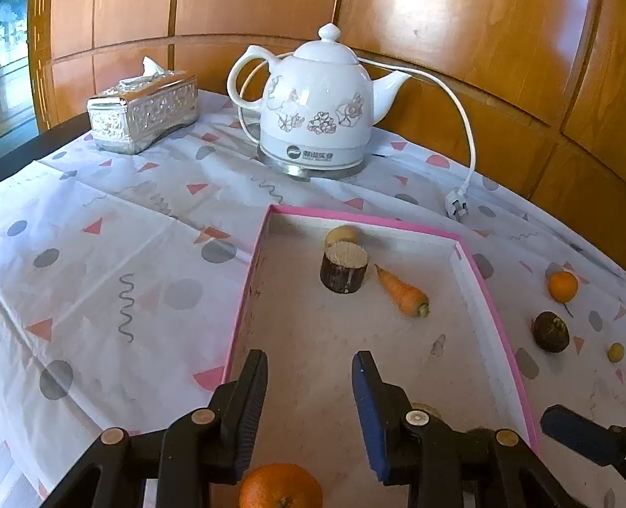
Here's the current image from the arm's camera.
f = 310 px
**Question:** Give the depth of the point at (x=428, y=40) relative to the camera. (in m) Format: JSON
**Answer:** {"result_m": 0.357}

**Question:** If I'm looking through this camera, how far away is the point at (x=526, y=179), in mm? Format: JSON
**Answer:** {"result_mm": 408}

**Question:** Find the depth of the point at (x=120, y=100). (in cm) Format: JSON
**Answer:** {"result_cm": 33.2}

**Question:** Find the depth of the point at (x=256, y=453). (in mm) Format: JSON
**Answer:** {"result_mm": 136}

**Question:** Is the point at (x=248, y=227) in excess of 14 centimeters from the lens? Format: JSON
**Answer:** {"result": true}

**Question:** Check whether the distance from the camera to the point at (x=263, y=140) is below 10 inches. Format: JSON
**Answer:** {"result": false}

